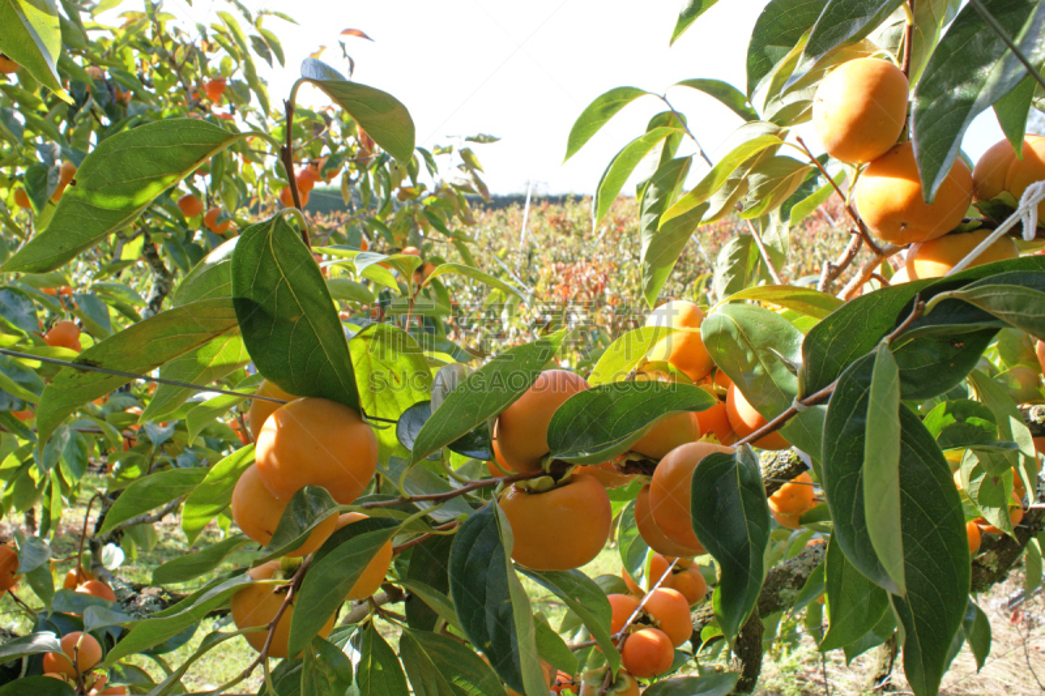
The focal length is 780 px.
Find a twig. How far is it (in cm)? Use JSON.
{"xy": [826, 389], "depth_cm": 39.2}
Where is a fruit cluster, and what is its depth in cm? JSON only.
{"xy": [896, 178], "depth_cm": 52.7}
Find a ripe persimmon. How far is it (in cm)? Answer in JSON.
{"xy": [907, 200], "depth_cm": 52.0}
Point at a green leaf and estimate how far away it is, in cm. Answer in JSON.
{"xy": [916, 525], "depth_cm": 34.7}
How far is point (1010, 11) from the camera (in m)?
0.413
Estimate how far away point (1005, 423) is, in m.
0.582
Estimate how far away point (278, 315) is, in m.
0.441
